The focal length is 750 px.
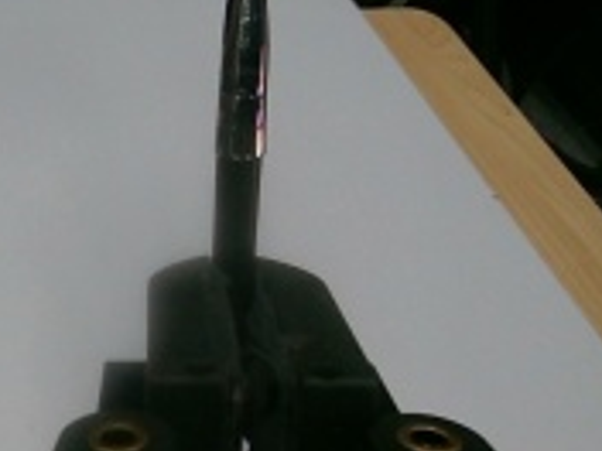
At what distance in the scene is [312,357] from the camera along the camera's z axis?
0.081 metres

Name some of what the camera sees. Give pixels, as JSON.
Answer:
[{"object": "pen", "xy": [241, 87]}]

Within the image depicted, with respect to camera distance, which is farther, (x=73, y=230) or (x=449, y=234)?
(x=449, y=234)

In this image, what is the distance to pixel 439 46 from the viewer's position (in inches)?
22.73

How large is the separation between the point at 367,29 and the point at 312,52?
0.057m

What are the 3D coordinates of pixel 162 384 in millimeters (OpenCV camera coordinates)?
(-15, 17, 77)

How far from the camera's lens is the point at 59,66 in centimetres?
39.6

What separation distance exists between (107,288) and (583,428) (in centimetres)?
22.4

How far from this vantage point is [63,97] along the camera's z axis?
15.02 inches

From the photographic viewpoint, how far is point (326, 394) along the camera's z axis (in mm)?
76

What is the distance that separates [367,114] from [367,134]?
0.73 inches

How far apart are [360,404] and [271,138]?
0.348m

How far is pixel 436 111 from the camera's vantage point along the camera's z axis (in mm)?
522

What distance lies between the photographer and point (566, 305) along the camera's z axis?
411mm

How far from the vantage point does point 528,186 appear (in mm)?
501

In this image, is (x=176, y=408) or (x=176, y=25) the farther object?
(x=176, y=25)

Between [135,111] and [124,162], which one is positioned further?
[135,111]

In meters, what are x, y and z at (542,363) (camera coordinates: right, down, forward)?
(0.112, 0.067, 0.378)
